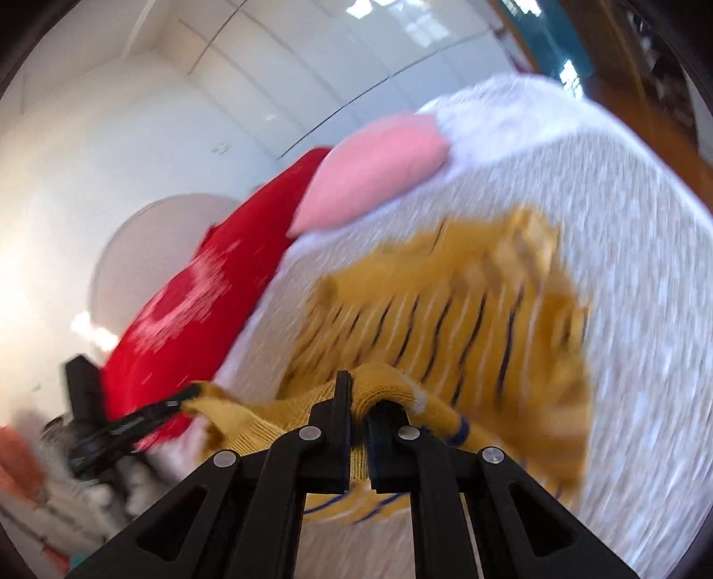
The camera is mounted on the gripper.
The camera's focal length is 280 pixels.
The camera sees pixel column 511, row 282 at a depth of 9.4in.
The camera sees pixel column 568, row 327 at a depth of 6.9in.
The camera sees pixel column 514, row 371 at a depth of 7.5in.
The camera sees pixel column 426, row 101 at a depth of 60.2in.
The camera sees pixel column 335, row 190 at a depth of 22.1in.
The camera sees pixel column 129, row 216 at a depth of 46.5in.
